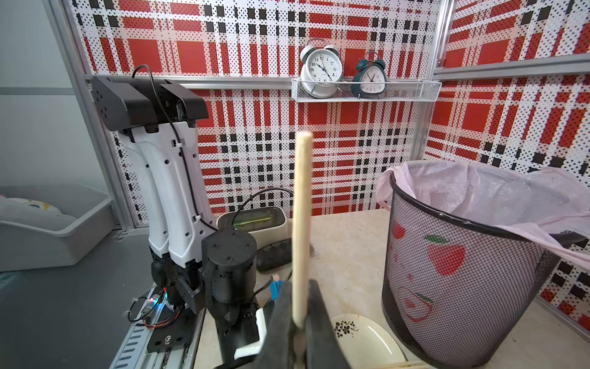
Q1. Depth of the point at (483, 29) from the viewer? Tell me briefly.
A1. The estimated depth of the point at (483, 29) from the camera is 56.4 centimeters.

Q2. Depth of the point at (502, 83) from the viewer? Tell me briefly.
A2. The estimated depth of the point at (502, 83) from the camera is 53.4 centimeters.

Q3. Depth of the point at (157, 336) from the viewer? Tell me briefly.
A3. The estimated depth of the point at (157, 336) from the camera is 37.4 centimeters.

